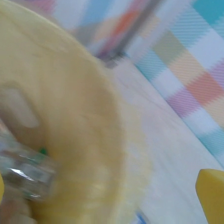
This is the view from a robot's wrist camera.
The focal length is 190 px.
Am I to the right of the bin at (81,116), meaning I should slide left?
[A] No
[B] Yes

B

